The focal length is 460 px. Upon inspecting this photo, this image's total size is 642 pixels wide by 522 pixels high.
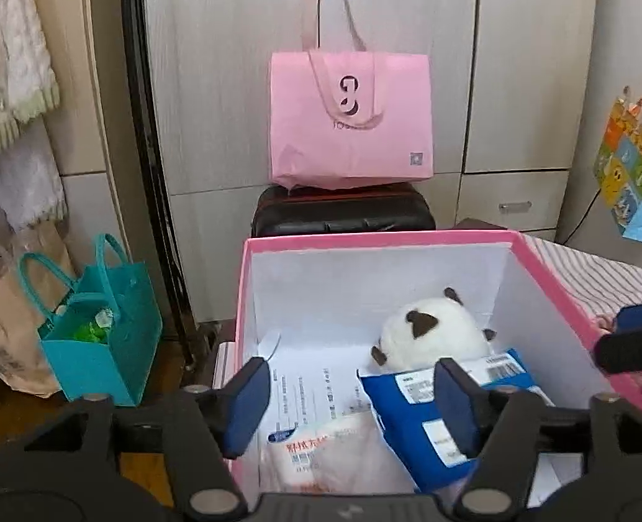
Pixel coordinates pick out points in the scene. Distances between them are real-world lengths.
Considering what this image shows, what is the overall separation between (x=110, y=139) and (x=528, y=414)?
3.804 ft

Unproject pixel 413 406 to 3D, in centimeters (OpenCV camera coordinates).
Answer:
(5.2, 8.2, 25.1)

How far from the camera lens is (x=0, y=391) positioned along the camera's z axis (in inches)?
43.38

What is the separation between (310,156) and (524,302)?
2.009ft

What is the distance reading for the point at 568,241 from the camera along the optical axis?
1240 millimetres

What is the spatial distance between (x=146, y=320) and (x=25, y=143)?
51.3 centimetres

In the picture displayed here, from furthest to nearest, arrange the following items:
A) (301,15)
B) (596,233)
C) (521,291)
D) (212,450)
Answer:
1. (596,233)
2. (301,15)
3. (521,291)
4. (212,450)

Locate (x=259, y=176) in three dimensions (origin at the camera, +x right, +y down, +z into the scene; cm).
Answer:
(-13.7, -18.9, 101.8)

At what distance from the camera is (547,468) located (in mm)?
271

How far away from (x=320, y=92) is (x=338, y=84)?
1.54 inches

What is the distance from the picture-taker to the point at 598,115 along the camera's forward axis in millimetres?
999

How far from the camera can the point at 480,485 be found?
0.062 m

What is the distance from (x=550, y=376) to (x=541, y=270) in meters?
0.075

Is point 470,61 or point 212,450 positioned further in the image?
point 470,61

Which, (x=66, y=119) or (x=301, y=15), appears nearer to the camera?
(x=301, y=15)

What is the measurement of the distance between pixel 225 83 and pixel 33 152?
0.498m

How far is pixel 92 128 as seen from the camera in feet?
3.265

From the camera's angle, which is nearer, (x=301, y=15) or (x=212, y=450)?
(x=212, y=450)

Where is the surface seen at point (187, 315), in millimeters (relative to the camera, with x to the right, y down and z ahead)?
(-352, 143, 1188)

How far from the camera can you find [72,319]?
0.914m

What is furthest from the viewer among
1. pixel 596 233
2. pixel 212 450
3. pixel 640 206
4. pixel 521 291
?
pixel 596 233

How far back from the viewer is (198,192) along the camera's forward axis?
1.015 meters

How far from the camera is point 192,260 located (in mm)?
1106
